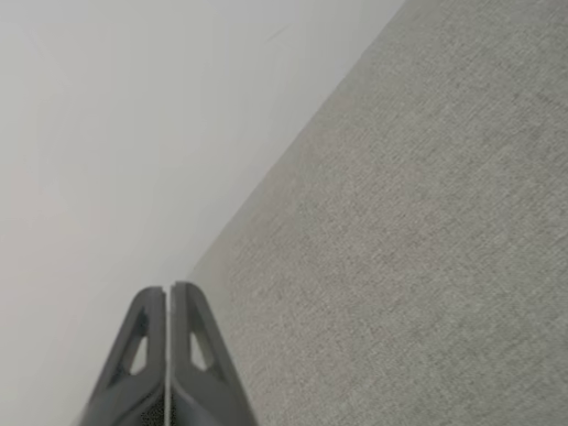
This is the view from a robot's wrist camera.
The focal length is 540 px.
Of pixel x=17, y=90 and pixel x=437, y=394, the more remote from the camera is pixel x=17, y=90.
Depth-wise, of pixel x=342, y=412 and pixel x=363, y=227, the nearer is pixel x=342, y=412.
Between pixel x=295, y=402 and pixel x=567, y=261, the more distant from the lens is pixel x=295, y=402.
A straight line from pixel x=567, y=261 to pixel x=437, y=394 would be 0.065 m long.
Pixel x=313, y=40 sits 0.535 m from the camera.
